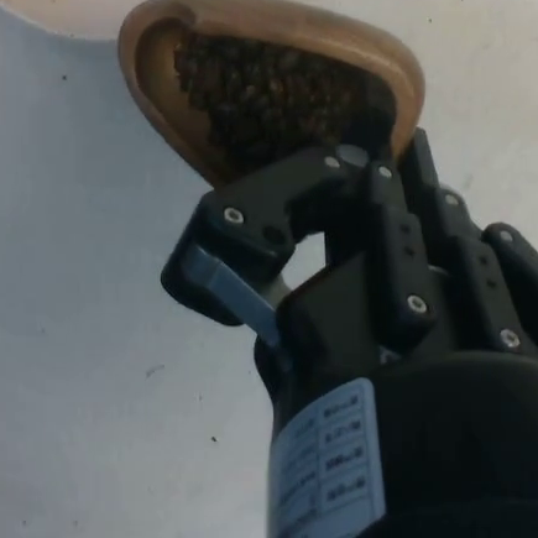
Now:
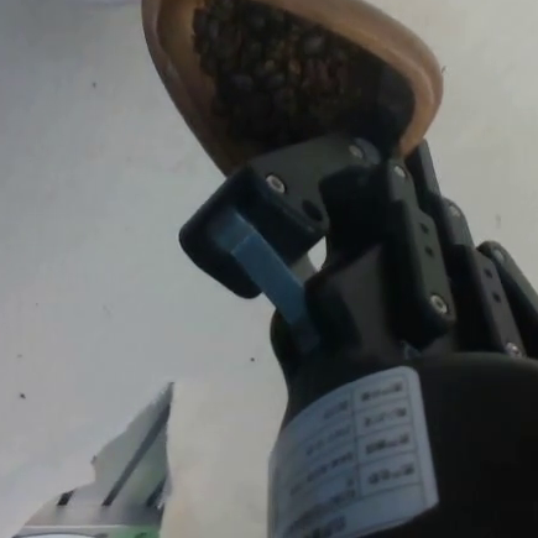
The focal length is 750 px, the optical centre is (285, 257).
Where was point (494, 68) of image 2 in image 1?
out of view
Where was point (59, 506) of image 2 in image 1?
out of view
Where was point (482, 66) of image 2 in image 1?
out of view
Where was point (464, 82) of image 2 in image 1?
out of view
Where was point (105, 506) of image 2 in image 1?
out of view
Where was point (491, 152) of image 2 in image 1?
out of view
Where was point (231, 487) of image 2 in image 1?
out of view
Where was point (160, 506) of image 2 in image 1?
out of view
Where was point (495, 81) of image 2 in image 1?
out of view
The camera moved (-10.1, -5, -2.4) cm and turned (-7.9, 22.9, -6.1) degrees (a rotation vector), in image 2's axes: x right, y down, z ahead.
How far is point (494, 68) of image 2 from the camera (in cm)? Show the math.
Same point in image 1: out of view, so can't triangulate
Depth ≈ 41.5 cm
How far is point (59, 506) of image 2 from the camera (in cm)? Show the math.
Same point in image 1: out of view, so can't triangulate
Depth ≈ 66.6 cm
